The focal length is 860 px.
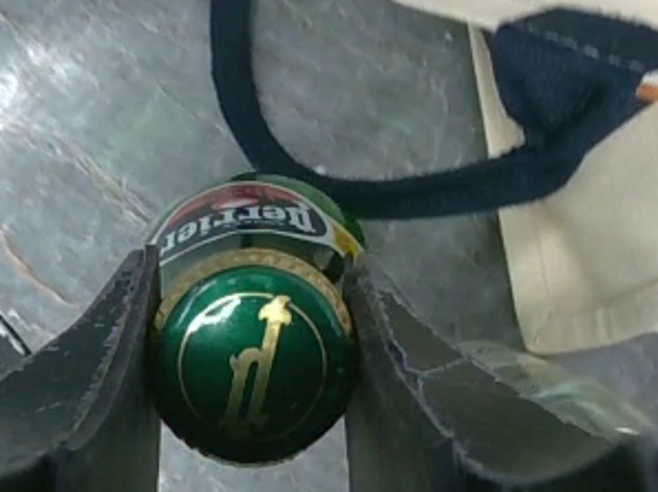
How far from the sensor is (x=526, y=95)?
19.8 centimetres

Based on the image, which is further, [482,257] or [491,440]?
[482,257]

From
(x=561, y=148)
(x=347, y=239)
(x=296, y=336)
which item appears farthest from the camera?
(x=561, y=148)

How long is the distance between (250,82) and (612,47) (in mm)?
164

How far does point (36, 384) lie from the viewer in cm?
8.8

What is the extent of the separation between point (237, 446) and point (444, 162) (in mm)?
269

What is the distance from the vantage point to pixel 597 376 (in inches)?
13.62

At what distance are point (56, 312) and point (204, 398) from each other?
240 mm

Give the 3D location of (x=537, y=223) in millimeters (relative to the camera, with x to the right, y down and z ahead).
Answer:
(74, -8, 314)

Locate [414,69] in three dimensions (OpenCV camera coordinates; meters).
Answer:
(0.032, -0.068, 0.330)

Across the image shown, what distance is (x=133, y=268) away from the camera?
5.36 inches

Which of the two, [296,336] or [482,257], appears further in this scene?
[482,257]

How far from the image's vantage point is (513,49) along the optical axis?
19.4 cm

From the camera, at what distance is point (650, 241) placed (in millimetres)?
258

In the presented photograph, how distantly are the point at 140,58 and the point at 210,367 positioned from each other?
24.0 cm

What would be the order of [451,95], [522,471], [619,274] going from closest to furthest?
[522,471], [619,274], [451,95]

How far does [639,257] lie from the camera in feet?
0.87

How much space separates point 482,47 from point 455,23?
1.6 cm

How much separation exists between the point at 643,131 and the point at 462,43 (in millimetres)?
106

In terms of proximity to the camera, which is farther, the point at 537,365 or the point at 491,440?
the point at 537,365

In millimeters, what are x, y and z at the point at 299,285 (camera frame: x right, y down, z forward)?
(-4, 5, 117)

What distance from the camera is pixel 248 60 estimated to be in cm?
31.8

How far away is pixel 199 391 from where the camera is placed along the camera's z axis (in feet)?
0.29
